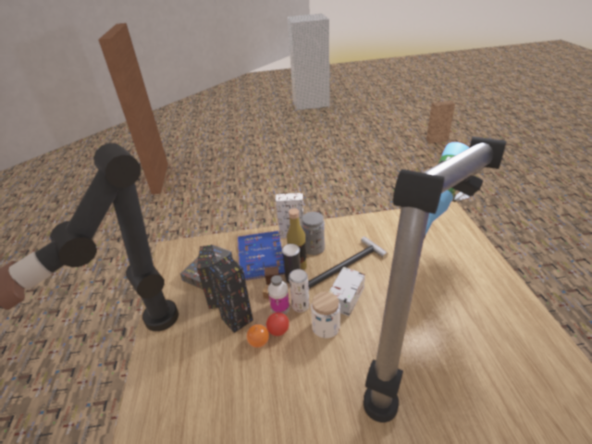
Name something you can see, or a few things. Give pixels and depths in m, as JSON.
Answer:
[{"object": "bottle", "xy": [278, 295], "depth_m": 1.109}, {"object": "hammer", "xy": [350, 261], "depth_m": 1.295}, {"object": "box", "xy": [203, 264], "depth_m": 1.103}, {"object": "book", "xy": [260, 253], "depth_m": 1.371}]

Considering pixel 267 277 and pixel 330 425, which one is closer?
pixel 330 425

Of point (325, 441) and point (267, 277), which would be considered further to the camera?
point (267, 277)

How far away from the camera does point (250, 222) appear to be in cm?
256.9

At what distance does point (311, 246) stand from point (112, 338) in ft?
3.952

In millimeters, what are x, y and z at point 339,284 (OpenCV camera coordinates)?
(128, 186, 1161)

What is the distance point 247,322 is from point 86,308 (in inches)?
52.99

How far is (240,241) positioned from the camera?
1430 millimetres

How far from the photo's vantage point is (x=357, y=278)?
1.174 metres

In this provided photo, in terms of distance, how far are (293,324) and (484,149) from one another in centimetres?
68.4

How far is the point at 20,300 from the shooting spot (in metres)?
0.802

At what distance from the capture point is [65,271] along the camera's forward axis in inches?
90.54

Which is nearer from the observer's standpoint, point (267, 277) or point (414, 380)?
point (414, 380)

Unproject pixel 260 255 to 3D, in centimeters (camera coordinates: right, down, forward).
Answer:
(-12.5, 11.8, 136.4)

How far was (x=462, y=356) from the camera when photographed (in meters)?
1.019

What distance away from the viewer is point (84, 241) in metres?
0.862

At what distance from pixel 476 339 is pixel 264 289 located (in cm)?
62.0

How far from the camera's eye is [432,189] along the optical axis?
1.973 ft
